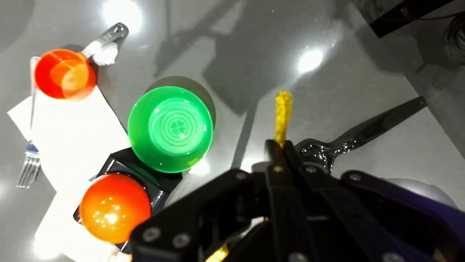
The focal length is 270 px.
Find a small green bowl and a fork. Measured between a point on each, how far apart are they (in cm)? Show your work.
Small green bowl: pixel (170, 123), depth ≈ 39.5 cm
Fork: pixel (31, 166), depth ≈ 43.4 cm
Difference across the image ≈ 24.4 cm
Depth difference = 43.4 - 39.5 = 3.9 cm
Straight-line distance = √(difference across the image² + depth difference²) = √(24.4² + 3.9²) = 24.7 cm
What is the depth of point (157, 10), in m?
0.400
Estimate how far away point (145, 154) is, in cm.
37.5
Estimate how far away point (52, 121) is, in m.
0.422
